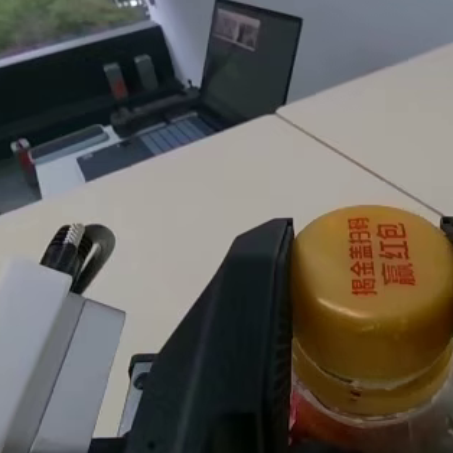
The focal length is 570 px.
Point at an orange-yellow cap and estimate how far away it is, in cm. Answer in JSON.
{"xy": [375, 274], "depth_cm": 8.5}
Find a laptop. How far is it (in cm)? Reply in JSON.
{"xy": [253, 41], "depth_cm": 90.8}
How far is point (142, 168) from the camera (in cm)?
60.8
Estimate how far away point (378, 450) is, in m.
0.096
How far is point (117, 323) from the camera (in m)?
0.110
